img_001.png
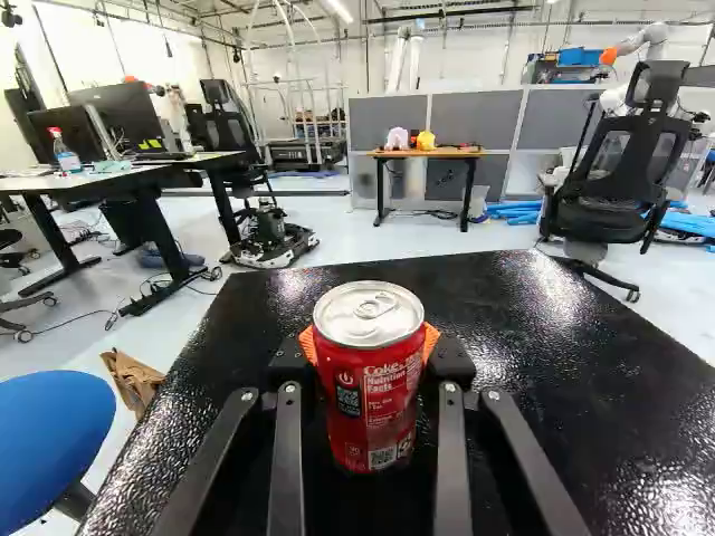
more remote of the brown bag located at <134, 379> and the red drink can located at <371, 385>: the brown bag
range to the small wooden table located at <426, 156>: 224.5 centimeters
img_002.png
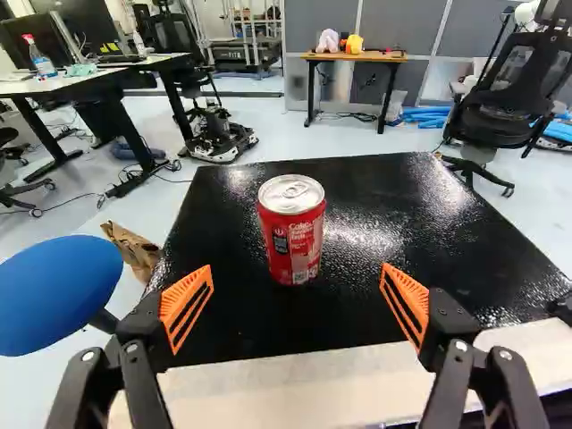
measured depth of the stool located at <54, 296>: 44.8 centimeters
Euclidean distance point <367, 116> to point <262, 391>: 308.7 centimeters
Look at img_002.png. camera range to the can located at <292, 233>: 17.4 centimeters
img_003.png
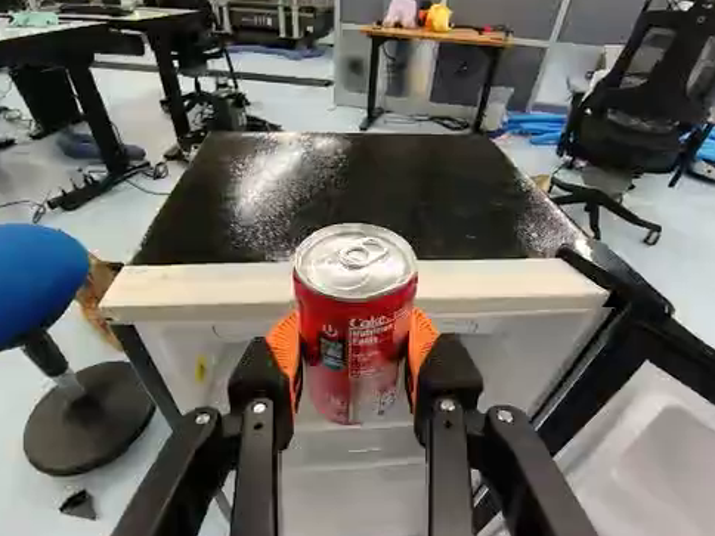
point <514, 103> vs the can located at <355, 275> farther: point <514, 103>
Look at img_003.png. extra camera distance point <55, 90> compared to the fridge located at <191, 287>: 226.8 centimeters
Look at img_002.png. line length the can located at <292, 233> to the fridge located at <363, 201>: 19.1 centimeters
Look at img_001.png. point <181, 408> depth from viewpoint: 20.0 centimeters
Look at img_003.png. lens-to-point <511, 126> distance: 289.6 centimeters
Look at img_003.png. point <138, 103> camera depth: 312.4 centimeters
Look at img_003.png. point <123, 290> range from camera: 28.3 centimeters
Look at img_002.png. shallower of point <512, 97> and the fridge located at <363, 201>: the fridge located at <363, 201>
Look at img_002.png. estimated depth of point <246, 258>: 25.4 centimeters
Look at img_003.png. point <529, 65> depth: 278.1 centimeters
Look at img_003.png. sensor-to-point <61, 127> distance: 268.5 centimeters
